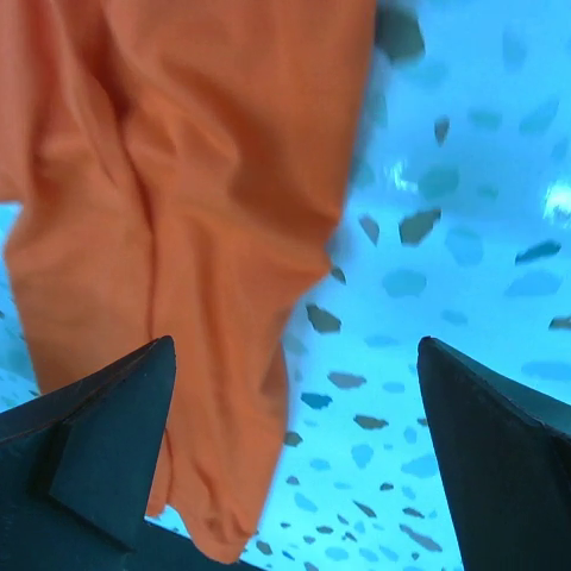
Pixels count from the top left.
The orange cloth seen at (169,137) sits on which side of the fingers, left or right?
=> left
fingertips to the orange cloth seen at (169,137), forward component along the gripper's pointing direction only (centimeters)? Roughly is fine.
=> 10 centimeters
